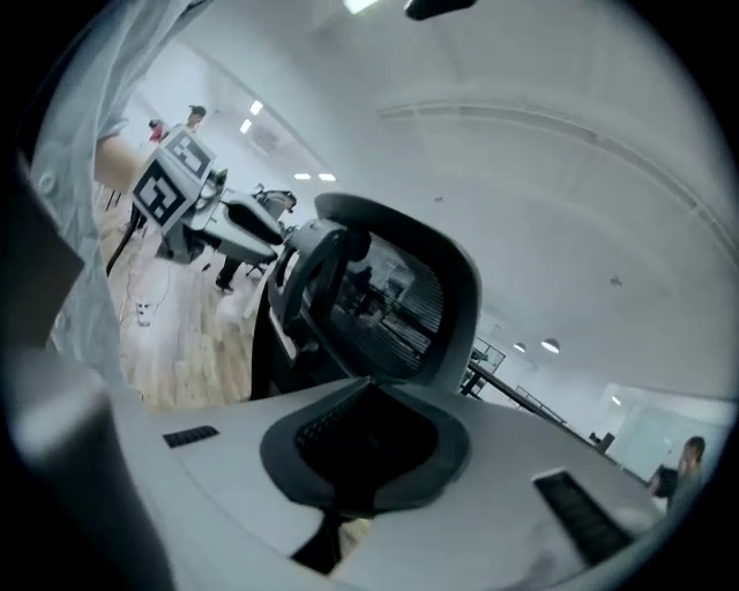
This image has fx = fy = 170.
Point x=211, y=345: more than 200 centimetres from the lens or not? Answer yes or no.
no
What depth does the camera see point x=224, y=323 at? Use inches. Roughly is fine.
52 inches
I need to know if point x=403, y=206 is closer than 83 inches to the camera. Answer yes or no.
no
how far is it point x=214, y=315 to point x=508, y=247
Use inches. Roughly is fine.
187 inches
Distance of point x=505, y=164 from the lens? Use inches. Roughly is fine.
66 inches
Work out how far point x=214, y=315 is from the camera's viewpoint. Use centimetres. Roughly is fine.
130 centimetres
